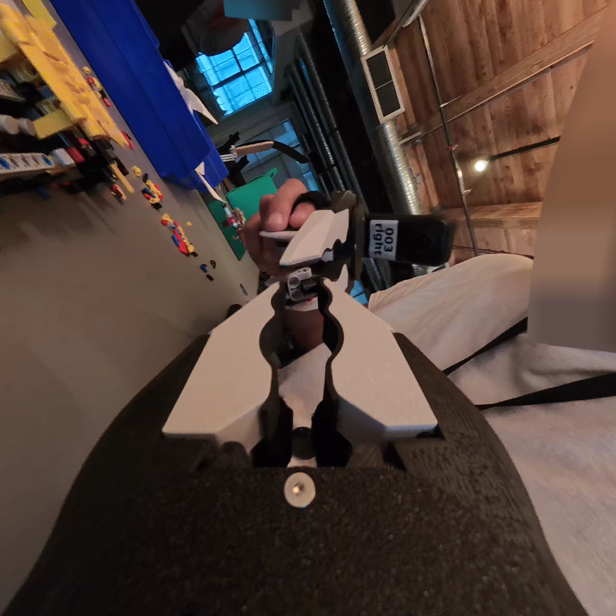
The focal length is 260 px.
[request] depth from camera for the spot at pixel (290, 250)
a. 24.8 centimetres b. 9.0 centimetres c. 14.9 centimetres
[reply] c
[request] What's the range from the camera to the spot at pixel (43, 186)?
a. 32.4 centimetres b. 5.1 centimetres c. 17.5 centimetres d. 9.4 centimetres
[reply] c
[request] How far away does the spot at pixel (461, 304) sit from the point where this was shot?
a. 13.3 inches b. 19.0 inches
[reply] a
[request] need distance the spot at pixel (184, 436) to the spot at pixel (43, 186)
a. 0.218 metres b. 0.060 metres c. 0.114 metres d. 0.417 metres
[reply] a
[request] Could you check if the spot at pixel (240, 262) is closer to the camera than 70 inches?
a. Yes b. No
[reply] a
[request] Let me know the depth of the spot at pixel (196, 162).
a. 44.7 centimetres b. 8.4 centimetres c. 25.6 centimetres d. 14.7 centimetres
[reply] a
